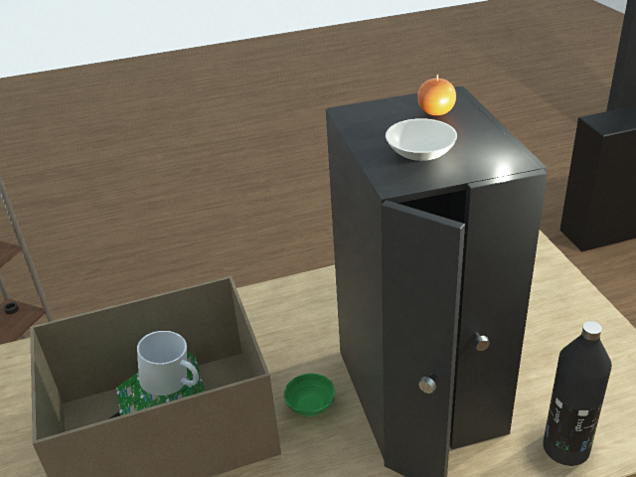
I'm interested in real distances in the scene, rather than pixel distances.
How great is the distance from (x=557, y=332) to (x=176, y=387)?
2.788 feet

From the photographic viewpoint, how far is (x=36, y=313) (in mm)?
2719

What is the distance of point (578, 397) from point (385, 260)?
45.3 centimetres

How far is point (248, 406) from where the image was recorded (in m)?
1.32

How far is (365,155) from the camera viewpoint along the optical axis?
114.4 cm

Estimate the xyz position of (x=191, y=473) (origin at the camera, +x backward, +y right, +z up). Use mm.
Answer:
(-1367, -235, -436)

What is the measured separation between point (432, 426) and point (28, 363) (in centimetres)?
95.3

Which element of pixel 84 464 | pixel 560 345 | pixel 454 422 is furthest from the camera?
pixel 560 345

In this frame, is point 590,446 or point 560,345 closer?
point 590,446

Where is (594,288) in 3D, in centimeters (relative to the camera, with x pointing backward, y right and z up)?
(-175.1, 66.9, -12.1)

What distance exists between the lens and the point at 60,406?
4.963ft

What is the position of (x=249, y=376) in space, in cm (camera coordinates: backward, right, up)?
(-158.9, -14.7, -29.7)

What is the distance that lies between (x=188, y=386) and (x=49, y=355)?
302 millimetres

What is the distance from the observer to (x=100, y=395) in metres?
1.57

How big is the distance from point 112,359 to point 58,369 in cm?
10.7

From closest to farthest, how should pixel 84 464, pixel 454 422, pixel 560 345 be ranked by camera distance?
pixel 84 464
pixel 454 422
pixel 560 345

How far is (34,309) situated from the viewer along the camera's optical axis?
2.74m

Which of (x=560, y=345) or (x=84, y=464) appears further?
(x=560, y=345)

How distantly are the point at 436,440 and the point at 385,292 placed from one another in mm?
306

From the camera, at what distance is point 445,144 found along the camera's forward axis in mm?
1135

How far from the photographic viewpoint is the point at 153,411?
1250mm

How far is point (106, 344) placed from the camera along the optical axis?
4.960 ft
